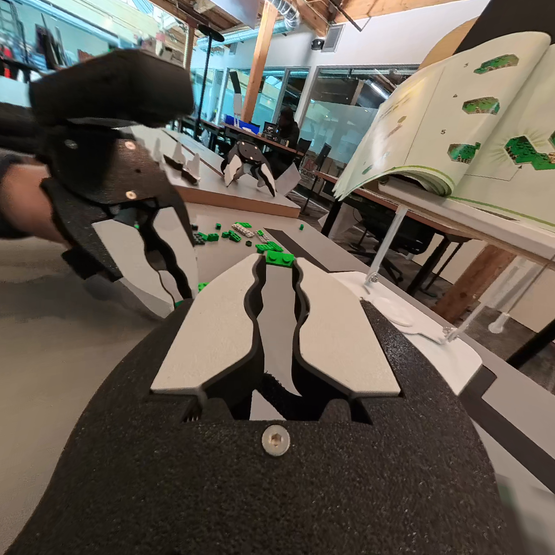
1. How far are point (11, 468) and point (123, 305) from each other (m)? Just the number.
0.12
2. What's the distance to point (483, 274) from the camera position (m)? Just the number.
1.87
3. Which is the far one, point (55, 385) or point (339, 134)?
point (339, 134)
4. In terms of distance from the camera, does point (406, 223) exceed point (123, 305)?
Yes
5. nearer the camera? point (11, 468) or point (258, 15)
point (11, 468)
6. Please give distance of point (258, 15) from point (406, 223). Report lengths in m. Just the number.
5.46
